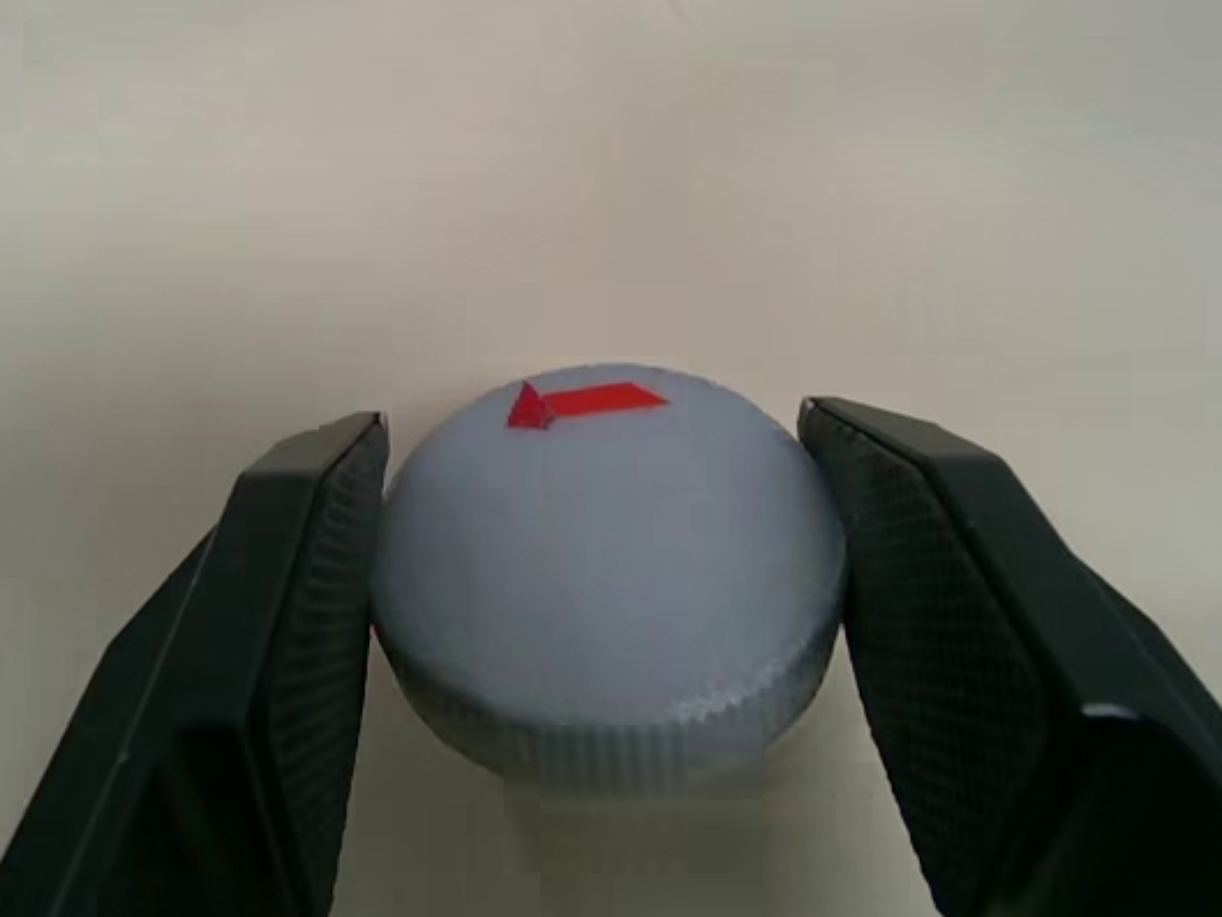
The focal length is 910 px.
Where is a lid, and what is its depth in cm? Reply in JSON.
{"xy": [606, 567], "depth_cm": 7.7}
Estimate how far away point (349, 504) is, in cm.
7.9
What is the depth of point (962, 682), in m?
0.07
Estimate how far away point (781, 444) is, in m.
0.09
